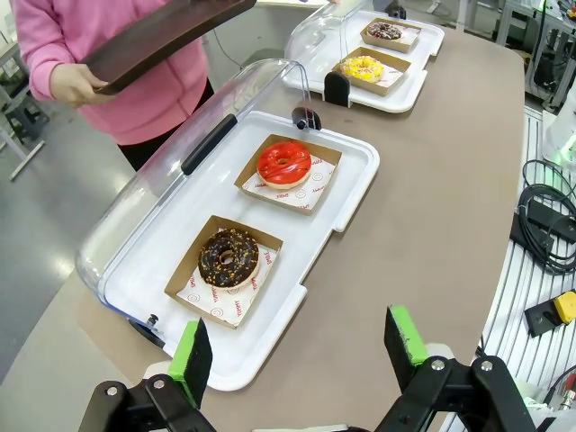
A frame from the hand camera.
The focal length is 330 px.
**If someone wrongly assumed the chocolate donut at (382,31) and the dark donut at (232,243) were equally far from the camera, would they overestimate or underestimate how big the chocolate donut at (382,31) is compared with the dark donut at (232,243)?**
Underestimate.

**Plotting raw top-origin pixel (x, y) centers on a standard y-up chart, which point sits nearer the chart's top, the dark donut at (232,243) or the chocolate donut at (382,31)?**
The dark donut.

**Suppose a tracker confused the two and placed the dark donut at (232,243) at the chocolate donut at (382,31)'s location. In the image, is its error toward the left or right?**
Right.

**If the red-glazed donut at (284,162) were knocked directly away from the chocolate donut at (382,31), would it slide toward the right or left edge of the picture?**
Left.

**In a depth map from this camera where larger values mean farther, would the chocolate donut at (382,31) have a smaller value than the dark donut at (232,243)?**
No.

